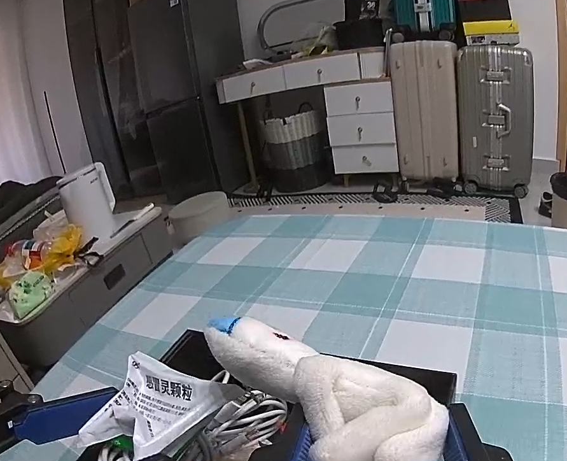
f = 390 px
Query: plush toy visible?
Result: Yes
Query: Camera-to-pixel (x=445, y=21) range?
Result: About 153.6 cm
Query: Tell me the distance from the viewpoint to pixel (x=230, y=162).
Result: About 240.6 cm
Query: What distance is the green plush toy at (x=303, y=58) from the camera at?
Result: I'd need a view that shows the green plush toy, and this one doesn't.
